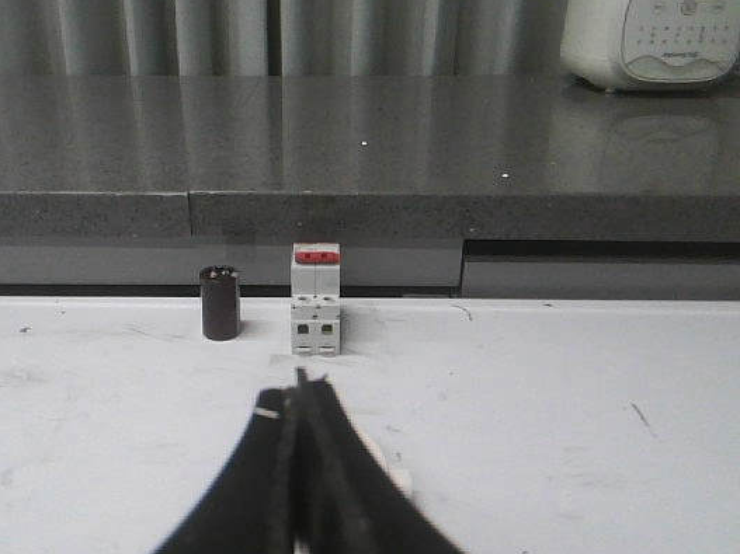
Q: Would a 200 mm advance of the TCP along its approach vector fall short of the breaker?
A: Yes.
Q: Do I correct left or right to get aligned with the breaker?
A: Right.
